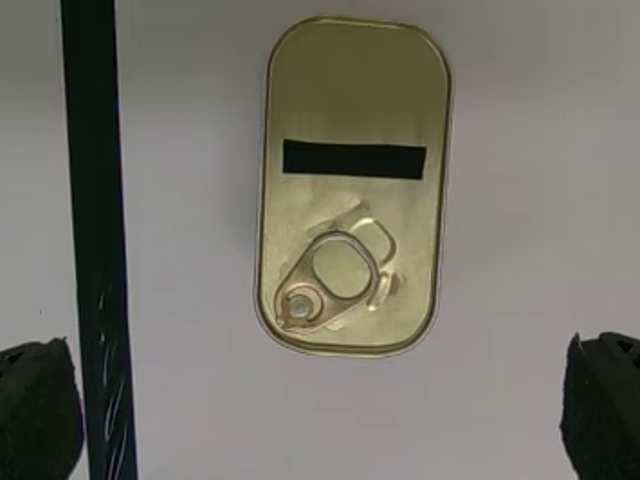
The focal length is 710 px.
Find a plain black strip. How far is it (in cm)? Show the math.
Pixel: (305, 157)
Endpoints: (283, 156), (425, 163)
Apparent span = √((425 - 283)² + (163 - 156)²) = 142 px
True span ≈ 4.3 cm
Depth = focal length × true span / apparent span = 710 × 4.3 / 142 = 21.5 cm
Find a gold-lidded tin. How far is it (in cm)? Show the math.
Pixel: (357, 114)
Endpoints: (342, 355), (363, 20)
Apparent span = √((363 - 342)² + (355 - 20)²) = 336 px
True span ≈ 10.1 cm
Depth = focal length × true span / apparent span = 710 × 10.1 / 336 = 21.3 cm
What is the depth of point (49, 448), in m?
0.105
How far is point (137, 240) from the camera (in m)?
0.258
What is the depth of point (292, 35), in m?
0.208
